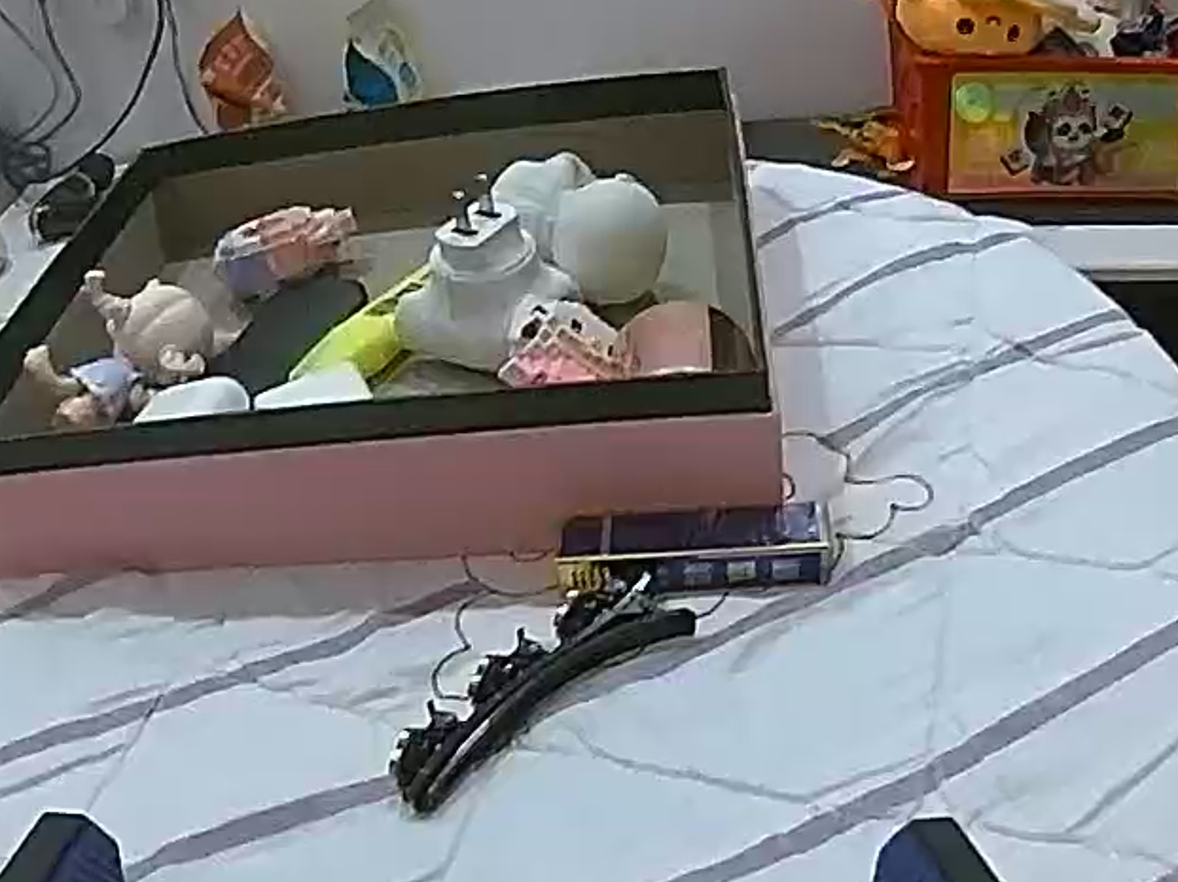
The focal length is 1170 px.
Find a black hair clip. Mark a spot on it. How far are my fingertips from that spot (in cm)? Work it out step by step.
Where the fingertips would meet: at (500, 853), depth ~ 12.9 cm
Black hair clip: at (612, 621), depth ~ 32.0 cm
Forward = object depth - fingertip depth = 32.0 - 12.9 = 19.1 cm
Right of the fingertips ~ 3.2 cm
Down from the fingertips ~ -1.2 cm
Straight-line distance = sqrt(forward**2 + right**2 + down**2) = sqrt(19.1**2 + 3.2**2 + (-1.2)**2) = 19.4 cm
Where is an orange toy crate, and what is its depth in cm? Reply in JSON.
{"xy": [991, 125], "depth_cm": 102.0}
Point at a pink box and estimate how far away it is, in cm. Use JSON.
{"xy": [466, 468], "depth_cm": 34.1}
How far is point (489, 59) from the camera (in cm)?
129.9
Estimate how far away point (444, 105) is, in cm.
50.4
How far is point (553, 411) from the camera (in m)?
0.325
